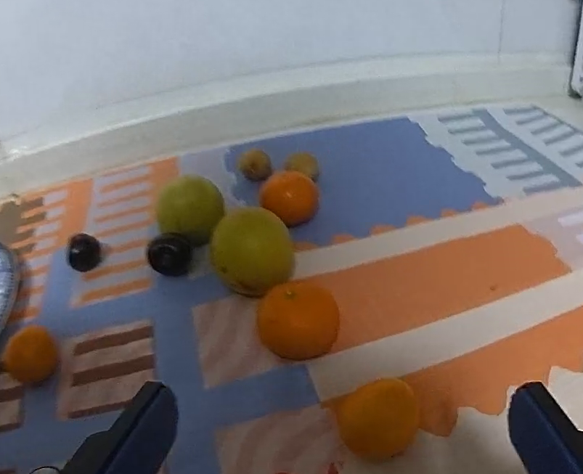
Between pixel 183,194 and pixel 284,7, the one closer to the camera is pixel 183,194.
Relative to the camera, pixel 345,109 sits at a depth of forty-six centimetres.
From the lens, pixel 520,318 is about twenty-two centimetres away.
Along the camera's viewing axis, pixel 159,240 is twenty-eight centimetres out.
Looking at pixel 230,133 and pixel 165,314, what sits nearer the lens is pixel 165,314.
